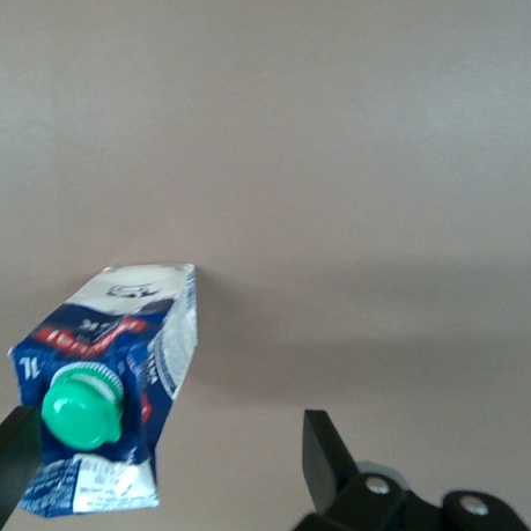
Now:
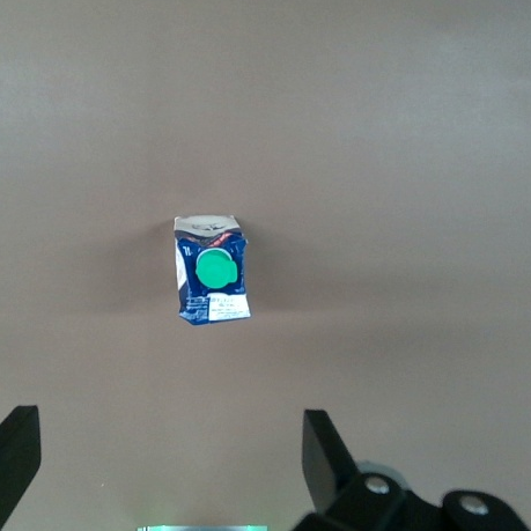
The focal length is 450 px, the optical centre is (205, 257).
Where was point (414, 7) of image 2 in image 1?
out of view
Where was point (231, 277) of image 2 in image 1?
[110, 431]
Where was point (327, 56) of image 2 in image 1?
[334, 11]
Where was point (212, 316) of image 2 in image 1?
[80, 503]
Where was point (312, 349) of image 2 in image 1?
hidden
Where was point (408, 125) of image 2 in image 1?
[471, 117]
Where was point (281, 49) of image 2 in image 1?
[258, 3]
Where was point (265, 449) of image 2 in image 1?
out of view
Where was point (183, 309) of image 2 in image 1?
hidden
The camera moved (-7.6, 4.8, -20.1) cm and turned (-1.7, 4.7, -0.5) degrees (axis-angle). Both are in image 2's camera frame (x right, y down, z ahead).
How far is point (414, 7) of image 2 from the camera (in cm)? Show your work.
In image 1: out of view, so can't triangulate
Depth ≈ 52.5 cm
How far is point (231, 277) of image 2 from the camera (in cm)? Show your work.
In image 1: (110, 431)
Lens distortion: small
Corrected for the turn = (110, 431) rotated by (1.7, -4.7, 0.5) degrees = (70, 418)
Shift in x = 70 − 231 = -161 px
Pixels from centre = 70 − 205 = -135 px
Depth = (focal length × move right − pixels from centre × move ahead) ÷ shift = (450 × (-7.6) − (-135) × (-20.1)) ÷ (-161) = (-3420 − 2713.5) ÷ (-161) = -6133.5 ÷ (-161) = 38.1 cm
